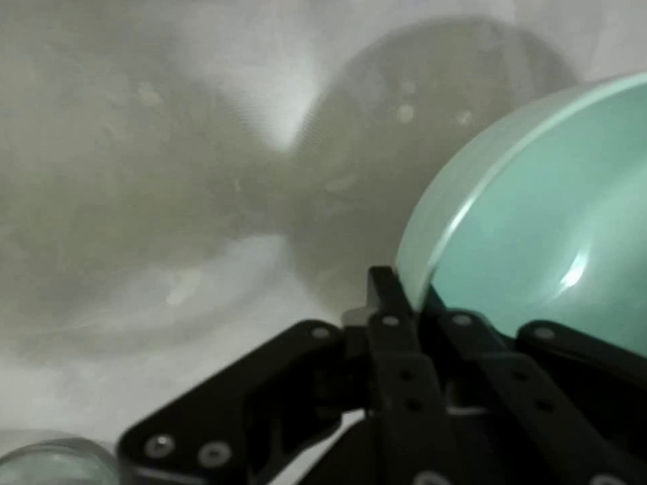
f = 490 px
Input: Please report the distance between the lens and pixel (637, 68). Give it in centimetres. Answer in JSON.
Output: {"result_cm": 23.7}
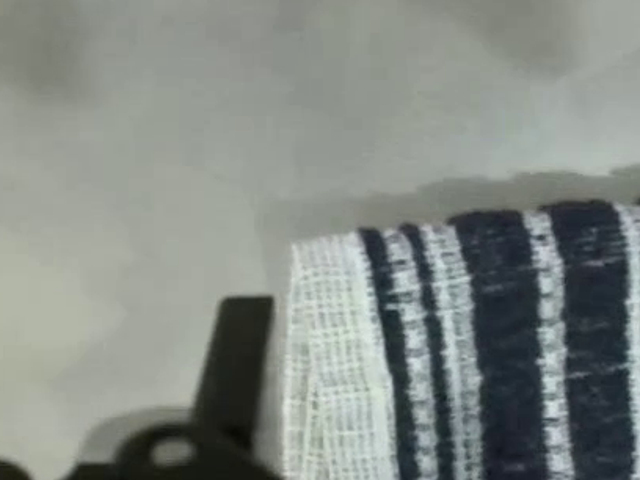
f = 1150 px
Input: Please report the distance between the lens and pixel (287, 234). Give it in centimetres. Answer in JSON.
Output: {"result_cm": 23.4}
